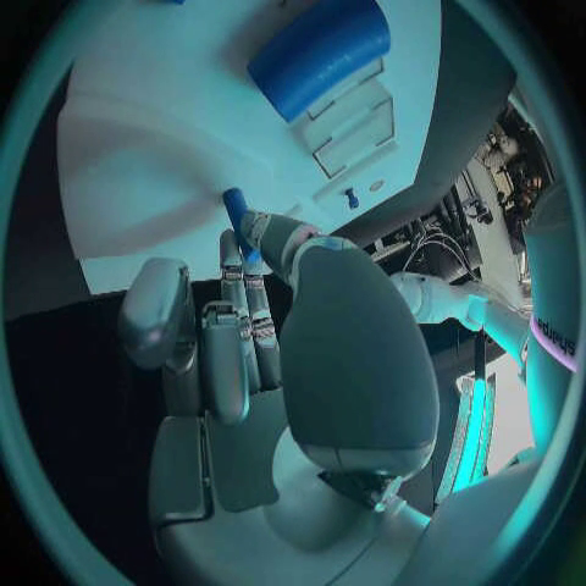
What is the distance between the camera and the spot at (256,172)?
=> Approximately 12.3 centimetres.
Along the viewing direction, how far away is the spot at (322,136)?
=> Somewhere near 9.6 centimetres.
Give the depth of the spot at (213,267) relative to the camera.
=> Estimated at 24.5 centimetres.
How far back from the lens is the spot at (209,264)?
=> Roughly 22.8 centimetres.
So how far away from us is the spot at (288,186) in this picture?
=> Somewhere near 15.6 centimetres.
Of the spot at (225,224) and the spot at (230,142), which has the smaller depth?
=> The closer one is the spot at (230,142).
